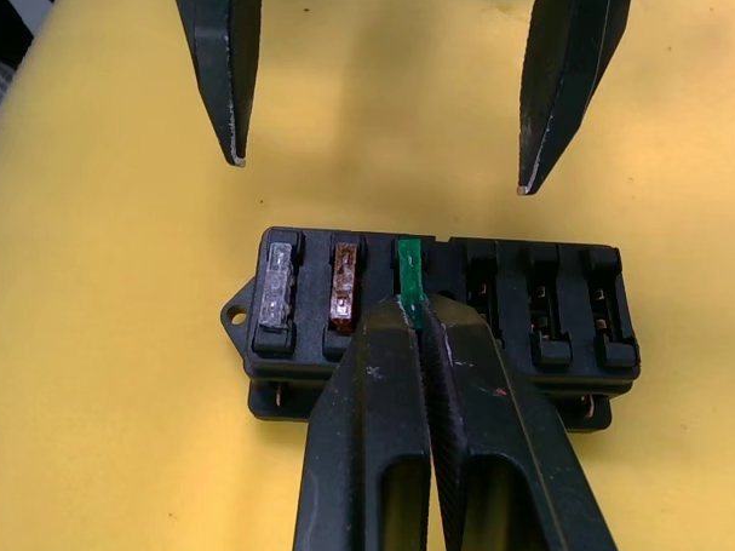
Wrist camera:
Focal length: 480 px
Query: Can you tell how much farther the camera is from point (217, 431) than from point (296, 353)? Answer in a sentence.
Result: The extra depth of point (217, 431) over point (296, 353) is 22 mm.
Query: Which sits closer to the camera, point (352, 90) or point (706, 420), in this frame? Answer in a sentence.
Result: Checking point (352, 90) against point (706, 420), the one with less depth is point (706, 420).
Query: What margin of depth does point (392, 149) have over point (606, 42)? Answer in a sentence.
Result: Measured from the camera, point (392, 149) sits behind point (606, 42) by 60 mm.
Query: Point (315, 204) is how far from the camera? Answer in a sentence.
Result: The camera depth at point (315, 204) is 152 mm.
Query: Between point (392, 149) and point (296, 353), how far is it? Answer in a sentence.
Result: distance from point (296, 353) to point (392, 149) is roughly 88 mm
